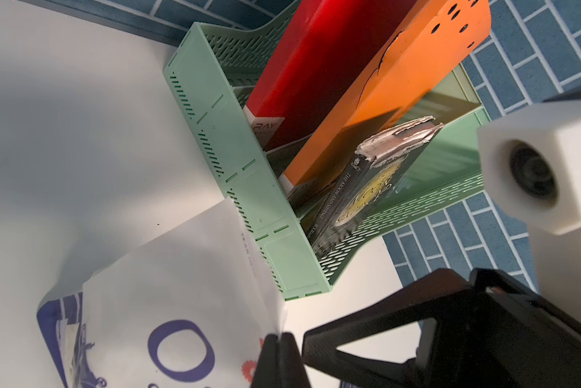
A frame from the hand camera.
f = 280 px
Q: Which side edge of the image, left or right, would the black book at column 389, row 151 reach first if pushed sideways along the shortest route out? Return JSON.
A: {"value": "right"}
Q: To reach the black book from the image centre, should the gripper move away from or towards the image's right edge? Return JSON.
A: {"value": "towards"}
